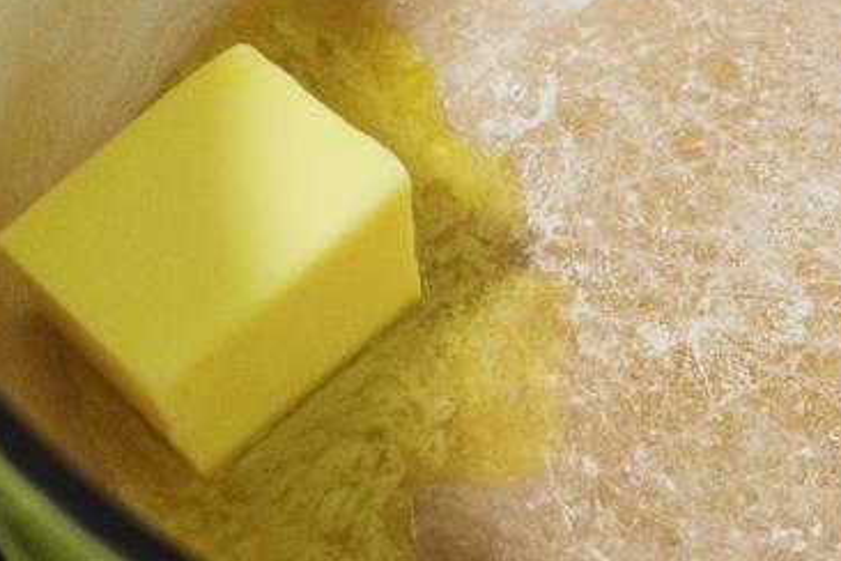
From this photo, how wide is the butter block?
Around 1.5 in, I'd say.
